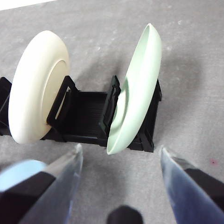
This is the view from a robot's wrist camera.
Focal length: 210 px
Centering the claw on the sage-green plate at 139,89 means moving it 0.019 metres right and 0.013 metres up.
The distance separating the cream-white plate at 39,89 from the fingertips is 0.209 metres.
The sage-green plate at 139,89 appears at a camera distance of 0.226 metres.
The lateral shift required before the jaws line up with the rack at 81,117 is 0.083 metres left.
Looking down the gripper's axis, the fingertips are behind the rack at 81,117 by 0.287 metres.
